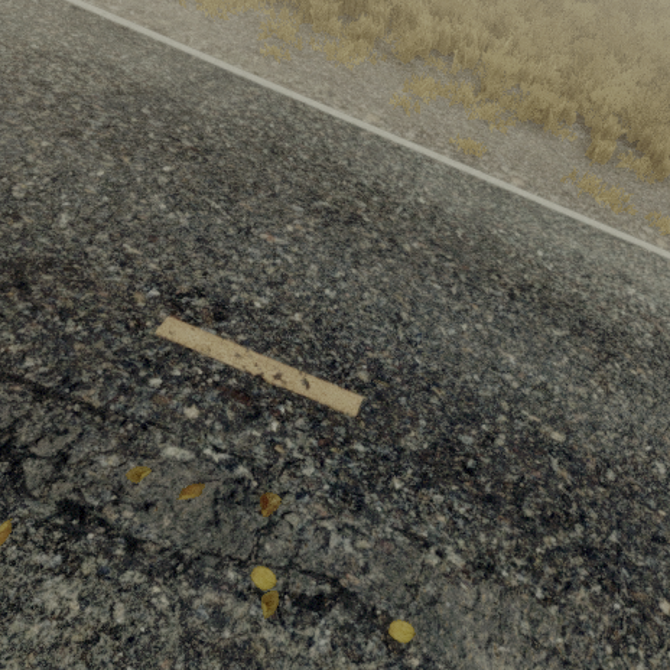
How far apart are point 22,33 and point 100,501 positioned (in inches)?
200

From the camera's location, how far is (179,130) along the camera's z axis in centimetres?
474

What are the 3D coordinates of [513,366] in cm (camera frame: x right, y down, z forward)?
(149, 27, 371)

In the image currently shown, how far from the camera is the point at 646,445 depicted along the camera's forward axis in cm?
347

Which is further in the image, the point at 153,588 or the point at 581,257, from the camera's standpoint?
the point at 581,257

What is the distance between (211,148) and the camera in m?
4.67

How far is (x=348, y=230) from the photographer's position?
4.33 m

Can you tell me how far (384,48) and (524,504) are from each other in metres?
6.96

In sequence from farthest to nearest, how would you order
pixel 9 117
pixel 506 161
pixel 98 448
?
pixel 506 161
pixel 9 117
pixel 98 448

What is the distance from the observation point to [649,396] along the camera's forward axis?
3.79 meters

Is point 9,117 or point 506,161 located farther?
point 506,161

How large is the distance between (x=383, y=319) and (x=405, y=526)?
5.34 ft

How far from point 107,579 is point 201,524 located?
0.51 m

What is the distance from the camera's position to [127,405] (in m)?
2.97

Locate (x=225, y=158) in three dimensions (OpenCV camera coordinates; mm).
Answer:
(-1013, -1661, 4620)

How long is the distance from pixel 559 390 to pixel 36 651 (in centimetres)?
372

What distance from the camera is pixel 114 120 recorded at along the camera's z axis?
15.2 feet

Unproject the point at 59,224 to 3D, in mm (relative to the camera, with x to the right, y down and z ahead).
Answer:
(-2055, -814, 3722)

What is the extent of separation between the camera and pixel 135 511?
8.56ft

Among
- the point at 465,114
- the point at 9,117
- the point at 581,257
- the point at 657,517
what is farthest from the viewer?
the point at 465,114

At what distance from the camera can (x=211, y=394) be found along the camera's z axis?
3.10m

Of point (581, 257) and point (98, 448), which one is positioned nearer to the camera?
point (98, 448)

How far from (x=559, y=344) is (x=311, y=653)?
122 inches
